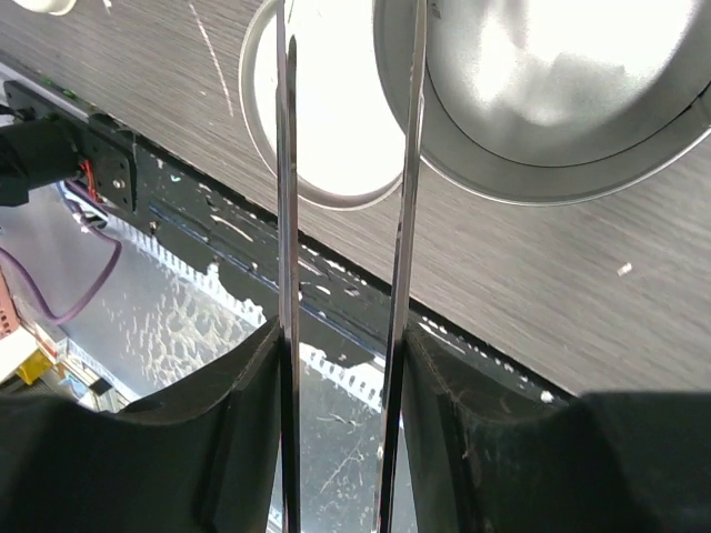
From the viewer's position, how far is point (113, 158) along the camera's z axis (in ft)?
1.395

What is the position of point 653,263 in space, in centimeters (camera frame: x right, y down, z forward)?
(16.1, -0.4, 22.9)

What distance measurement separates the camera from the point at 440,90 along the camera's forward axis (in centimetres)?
24.4

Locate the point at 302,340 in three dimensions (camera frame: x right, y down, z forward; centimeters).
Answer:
(-4.4, 6.4, 41.0)

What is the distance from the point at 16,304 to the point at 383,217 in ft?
2.769

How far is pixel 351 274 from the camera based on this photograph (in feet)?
1.135

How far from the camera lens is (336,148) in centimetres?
29.7

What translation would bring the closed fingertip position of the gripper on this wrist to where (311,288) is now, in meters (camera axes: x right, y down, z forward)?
(-0.031, -0.004, 0.228)

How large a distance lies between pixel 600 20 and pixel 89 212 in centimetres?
53.9

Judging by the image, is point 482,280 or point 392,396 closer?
point 392,396

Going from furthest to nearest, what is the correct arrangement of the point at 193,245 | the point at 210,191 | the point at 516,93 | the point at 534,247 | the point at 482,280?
the point at 193,245 > the point at 210,191 > the point at 482,280 > the point at 534,247 > the point at 516,93

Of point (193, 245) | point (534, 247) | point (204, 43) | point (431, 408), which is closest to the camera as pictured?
point (431, 408)

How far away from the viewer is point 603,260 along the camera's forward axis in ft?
0.792

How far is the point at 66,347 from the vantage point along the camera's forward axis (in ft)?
2.607

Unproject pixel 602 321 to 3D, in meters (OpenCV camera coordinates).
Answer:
(0.151, 0.030, 0.258)

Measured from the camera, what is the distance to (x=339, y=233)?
1.092 ft

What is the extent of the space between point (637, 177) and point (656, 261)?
51 millimetres

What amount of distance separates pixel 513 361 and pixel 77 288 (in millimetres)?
619

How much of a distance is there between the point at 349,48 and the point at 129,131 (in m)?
0.270

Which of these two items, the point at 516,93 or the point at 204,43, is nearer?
the point at 516,93

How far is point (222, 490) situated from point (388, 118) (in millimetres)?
241

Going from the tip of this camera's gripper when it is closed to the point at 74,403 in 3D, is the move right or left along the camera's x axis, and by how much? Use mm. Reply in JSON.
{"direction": "left", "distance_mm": 22}

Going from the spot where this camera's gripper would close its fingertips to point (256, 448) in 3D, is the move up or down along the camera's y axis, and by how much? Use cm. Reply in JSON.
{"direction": "down", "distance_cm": 1.9}

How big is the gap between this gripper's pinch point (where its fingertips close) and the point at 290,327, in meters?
0.023

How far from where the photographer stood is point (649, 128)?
0.203 meters

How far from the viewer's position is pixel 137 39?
13.73 inches

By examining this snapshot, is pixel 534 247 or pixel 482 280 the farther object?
pixel 482 280
